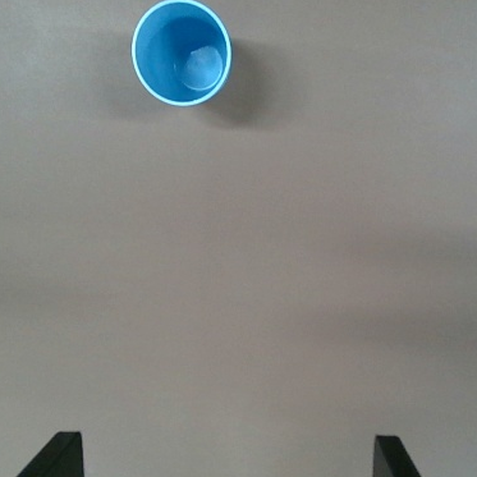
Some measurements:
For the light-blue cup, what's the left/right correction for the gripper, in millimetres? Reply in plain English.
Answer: In the left-right direction, the light-blue cup is displaced from the claw by 68mm to the left.
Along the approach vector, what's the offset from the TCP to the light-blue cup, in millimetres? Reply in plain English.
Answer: Ignoring sideways offset, the light-blue cup is ahead of the fingertips along the gripper's axis by 344mm.
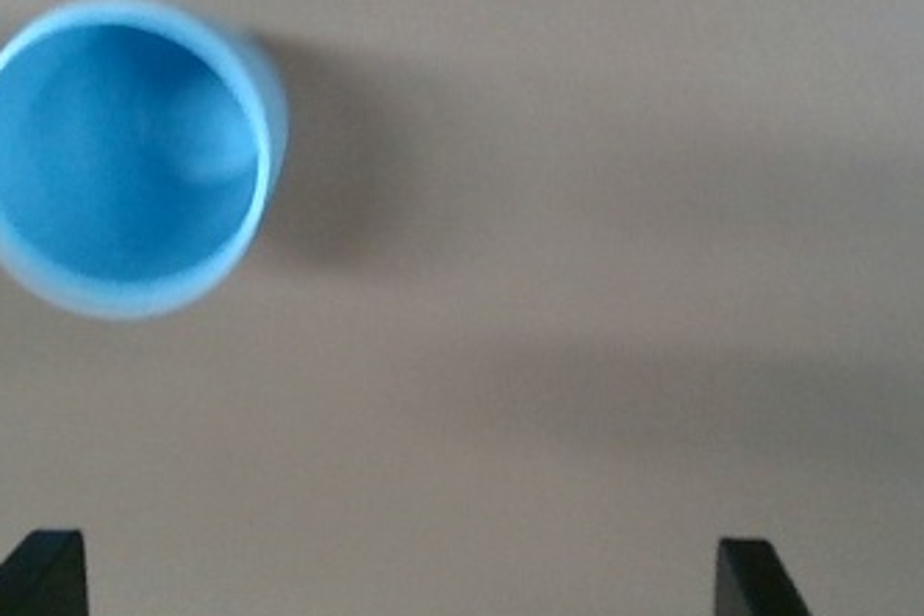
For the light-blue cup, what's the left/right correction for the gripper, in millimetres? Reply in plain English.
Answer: In the left-right direction, the light-blue cup is displaced from the claw by 107mm to the left.
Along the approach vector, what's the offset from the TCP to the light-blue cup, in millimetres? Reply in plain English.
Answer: Ignoring sideways offset, the light-blue cup is ahead of the fingertips along the gripper's axis by 206mm.
